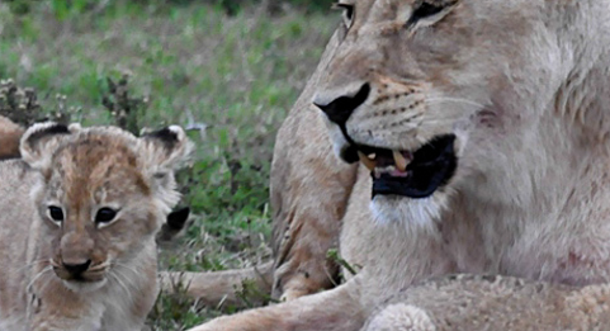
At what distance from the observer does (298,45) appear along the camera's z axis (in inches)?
816

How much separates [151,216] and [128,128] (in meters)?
6.91

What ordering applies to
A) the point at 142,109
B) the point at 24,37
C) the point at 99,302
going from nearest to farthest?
the point at 99,302 < the point at 142,109 < the point at 24,37

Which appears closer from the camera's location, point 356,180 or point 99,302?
point 99,302

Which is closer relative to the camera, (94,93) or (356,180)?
(356,180)

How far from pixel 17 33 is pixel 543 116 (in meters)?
9.81

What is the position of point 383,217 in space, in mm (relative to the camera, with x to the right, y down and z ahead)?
(221, 146, 11450)

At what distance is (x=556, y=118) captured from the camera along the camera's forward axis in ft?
37.8

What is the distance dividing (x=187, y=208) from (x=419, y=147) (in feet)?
12.6

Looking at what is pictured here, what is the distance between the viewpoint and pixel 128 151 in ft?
33.7

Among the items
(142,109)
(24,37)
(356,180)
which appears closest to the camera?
(356,180)

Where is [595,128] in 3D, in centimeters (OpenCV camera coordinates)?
(82, -10, 1160)

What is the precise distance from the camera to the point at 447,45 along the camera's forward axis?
36.4ft

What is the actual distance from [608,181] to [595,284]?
12.3 inches

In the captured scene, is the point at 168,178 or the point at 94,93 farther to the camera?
the point at 94,93

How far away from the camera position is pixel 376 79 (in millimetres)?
10918

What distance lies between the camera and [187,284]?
14409 millimetres

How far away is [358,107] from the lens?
10.9 m

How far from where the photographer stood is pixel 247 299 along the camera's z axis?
47.4ft

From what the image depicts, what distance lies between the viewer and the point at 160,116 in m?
17.9

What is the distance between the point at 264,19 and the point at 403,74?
10.6 metres

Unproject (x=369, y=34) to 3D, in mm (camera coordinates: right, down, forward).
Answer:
(178, -359, 11207)

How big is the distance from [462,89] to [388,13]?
35cm
